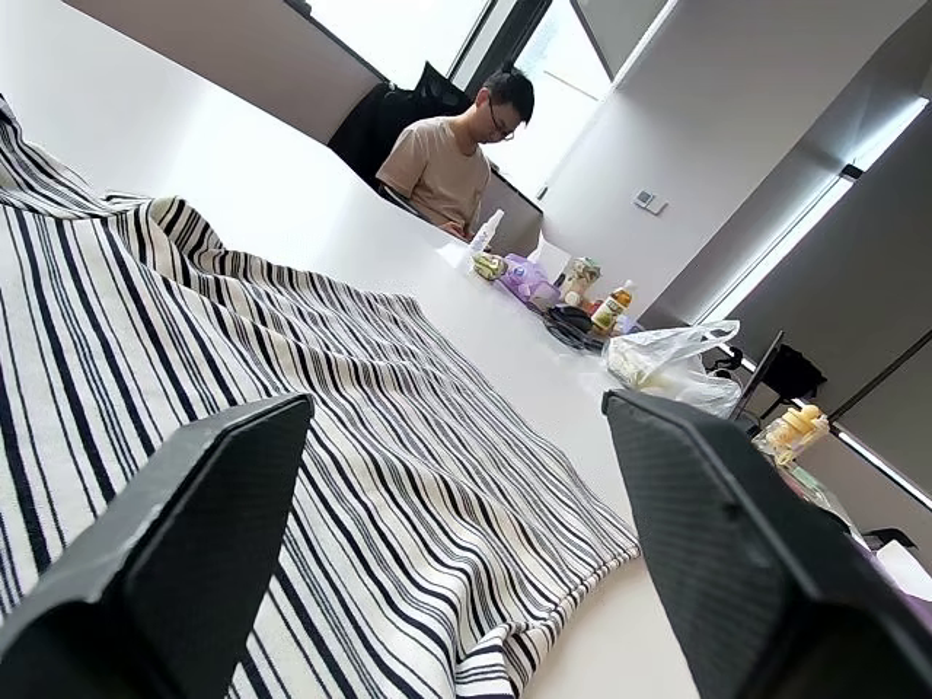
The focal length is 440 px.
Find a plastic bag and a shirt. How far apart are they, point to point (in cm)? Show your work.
Plastic bag: pixel (658, 363), depth ≈ 86.3 cm
Shirt: pixel (428, 171), depth ≈ 162.4 cm
Difference in the image plane ≈ 88.7 cm
Depth difference = 162.4 - 86.3 = 76.1 cm
Straight-line distance = √(difference in the image plane² + depth difference²) = √(88.7² + 76.1²) = 116.9 cm
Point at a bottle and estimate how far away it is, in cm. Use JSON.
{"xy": [616, 305], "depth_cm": 116.1}
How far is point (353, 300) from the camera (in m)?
0.378
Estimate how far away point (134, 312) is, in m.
0.203
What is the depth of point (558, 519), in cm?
29.6
